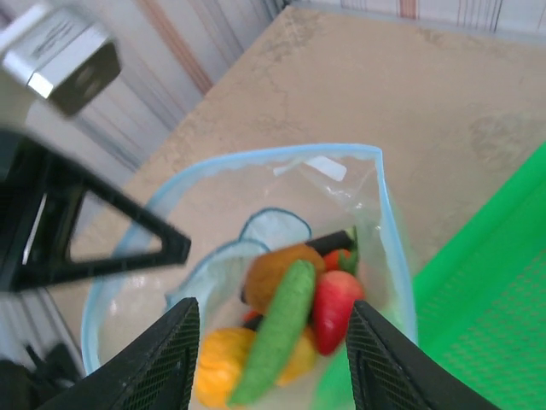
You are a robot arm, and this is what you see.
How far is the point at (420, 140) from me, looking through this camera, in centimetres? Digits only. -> 43.4
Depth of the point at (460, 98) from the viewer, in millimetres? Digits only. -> 442
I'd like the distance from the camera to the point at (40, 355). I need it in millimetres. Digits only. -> 498
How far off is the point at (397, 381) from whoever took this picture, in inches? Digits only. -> 2.6
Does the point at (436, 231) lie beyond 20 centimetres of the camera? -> yes
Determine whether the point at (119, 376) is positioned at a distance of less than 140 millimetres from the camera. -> yes
